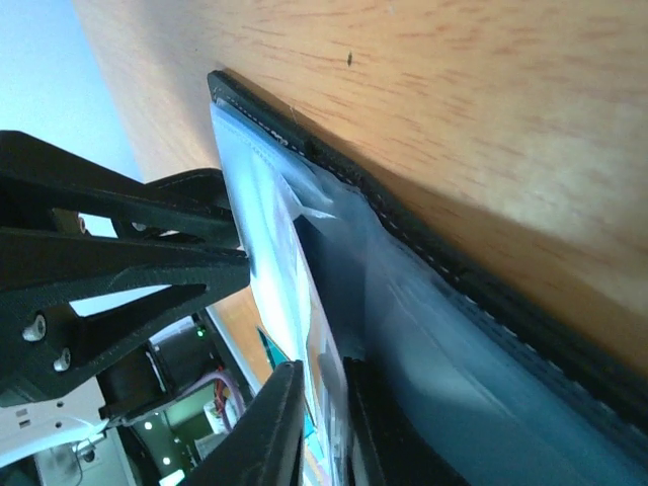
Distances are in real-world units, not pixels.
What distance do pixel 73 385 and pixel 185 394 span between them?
0.369 m

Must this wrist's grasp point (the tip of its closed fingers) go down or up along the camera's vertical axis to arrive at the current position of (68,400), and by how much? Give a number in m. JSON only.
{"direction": "down", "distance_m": 0.122}

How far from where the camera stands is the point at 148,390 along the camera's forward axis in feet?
1.409

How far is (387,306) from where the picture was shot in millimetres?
72

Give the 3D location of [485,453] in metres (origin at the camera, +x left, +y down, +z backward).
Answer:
(-0.026, 0.034, -0.062)

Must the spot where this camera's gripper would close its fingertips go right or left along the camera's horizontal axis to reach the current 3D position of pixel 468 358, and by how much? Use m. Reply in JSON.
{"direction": "right", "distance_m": 0.021}

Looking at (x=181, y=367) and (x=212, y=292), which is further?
(x=181, y=367)

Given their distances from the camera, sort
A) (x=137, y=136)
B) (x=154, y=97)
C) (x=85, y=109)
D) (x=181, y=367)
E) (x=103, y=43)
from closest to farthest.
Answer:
1. (x=154, y=97)
2. (x=103, y=43)
3. (x=137, y=136)
4. (x=181, y=367)
5. (x=85, y=109)

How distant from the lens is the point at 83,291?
10.3 centimetres

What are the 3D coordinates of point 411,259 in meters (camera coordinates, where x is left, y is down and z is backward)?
(-0.014, 0.003, -0.062)

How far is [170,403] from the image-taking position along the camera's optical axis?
451mm

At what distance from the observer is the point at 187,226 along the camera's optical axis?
5.50 inches

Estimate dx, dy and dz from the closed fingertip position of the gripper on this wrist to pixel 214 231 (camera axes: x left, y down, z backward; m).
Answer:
(0.039, -0.037, -0.049)

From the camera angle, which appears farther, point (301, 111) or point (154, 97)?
point (154, 97)

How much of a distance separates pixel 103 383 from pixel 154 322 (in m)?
0.344

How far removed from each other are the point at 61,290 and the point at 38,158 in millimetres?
48

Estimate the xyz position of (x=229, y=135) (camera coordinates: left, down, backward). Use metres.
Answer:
(0.025, -0.029, -0.109)

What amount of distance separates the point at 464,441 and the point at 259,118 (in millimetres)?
81

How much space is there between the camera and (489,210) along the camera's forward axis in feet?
0.168

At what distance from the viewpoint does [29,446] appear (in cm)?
35.4

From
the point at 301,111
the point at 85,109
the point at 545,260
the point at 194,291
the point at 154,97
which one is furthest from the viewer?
the point at 85,109

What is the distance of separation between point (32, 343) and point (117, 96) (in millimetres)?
383

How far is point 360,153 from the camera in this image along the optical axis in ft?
0.235

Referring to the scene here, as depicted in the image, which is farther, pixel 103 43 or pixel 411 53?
pixel 103 43

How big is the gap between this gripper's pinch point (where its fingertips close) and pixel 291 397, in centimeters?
2.1

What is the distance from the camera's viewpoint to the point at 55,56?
531 mm
